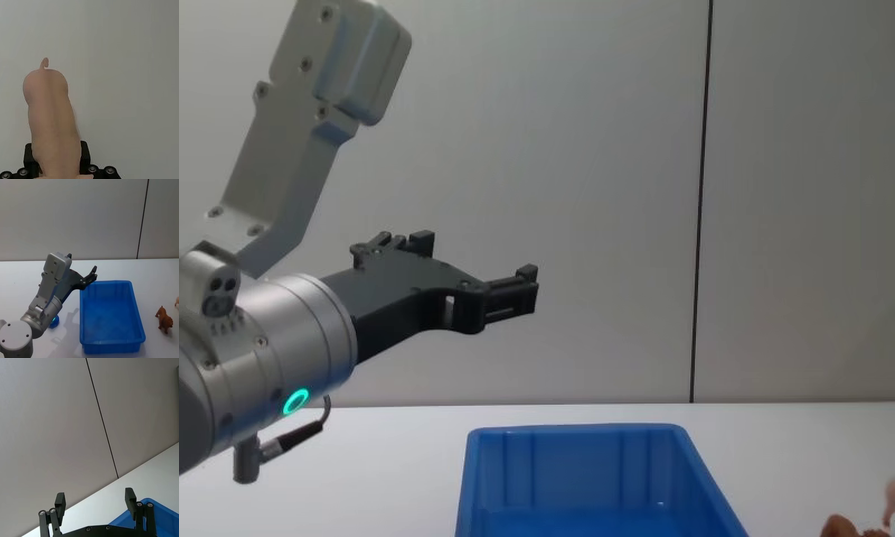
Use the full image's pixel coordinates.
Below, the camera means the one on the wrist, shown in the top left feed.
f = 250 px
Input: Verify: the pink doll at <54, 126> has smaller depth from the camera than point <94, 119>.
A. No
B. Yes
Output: B. Yes
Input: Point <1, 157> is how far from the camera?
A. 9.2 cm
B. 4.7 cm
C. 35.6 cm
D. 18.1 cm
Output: D. 18.1 cm
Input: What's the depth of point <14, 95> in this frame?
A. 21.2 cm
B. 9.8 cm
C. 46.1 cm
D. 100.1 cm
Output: A. 21.2 cm
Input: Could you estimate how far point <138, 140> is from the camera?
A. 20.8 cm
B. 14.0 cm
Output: A. 20.8 cm
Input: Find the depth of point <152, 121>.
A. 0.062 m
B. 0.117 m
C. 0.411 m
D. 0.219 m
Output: D. 0.219 m
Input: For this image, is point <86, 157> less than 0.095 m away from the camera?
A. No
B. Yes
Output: A. No
